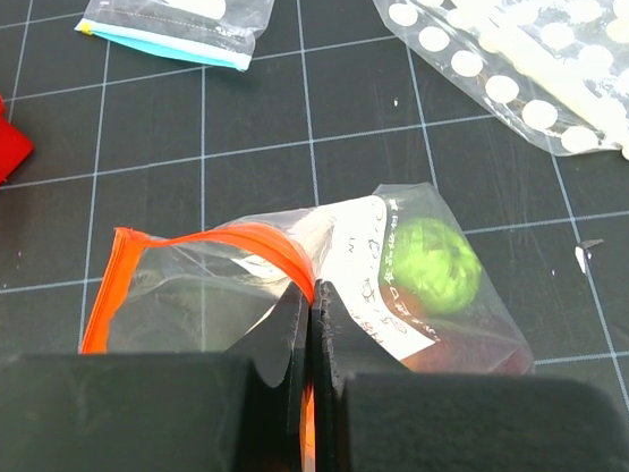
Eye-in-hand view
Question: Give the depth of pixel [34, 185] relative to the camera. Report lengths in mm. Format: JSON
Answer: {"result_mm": 436}

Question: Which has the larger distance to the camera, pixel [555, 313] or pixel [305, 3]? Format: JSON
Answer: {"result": "pixel [305, 3]"}

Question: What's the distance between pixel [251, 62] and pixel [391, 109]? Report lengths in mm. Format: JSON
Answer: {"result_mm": 154}

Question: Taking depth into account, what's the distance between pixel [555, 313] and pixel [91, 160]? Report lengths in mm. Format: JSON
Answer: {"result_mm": 439}

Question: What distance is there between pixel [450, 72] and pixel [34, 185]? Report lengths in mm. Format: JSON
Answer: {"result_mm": 418}

